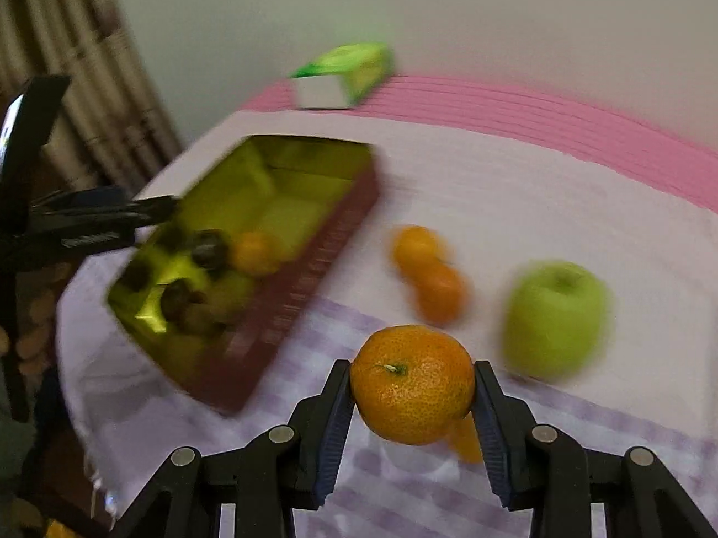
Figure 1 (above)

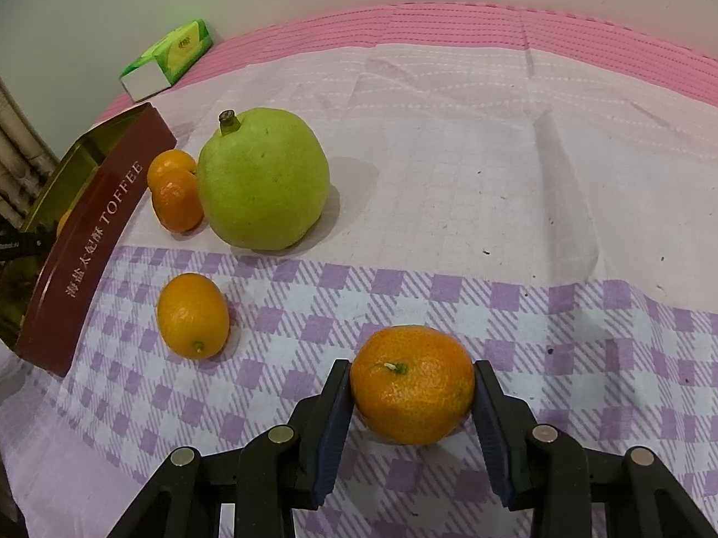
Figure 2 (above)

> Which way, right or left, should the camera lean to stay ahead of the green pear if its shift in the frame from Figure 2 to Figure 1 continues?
right
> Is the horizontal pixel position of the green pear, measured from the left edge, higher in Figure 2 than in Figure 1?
no
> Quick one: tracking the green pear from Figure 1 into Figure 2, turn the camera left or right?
left
